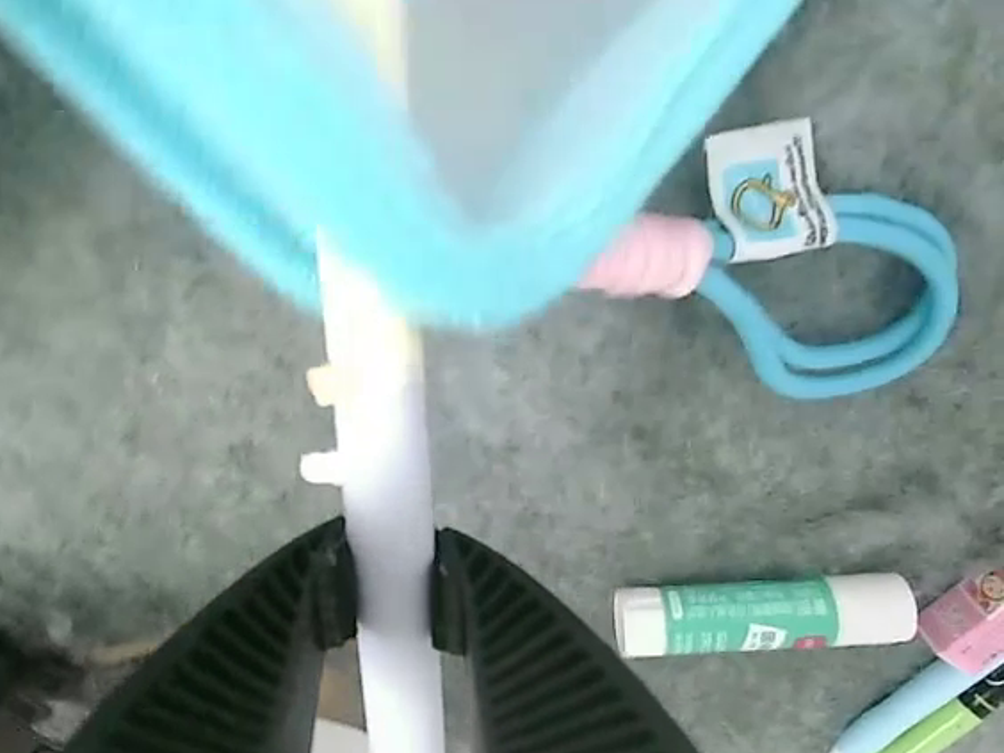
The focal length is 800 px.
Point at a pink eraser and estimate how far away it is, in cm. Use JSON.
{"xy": [962, 623], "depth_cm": 23.1}
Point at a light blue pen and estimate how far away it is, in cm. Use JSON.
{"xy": [939, 682], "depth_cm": 24.6}
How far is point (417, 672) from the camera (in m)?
0.138
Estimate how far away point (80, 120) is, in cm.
18.3
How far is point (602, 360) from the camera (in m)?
0.210
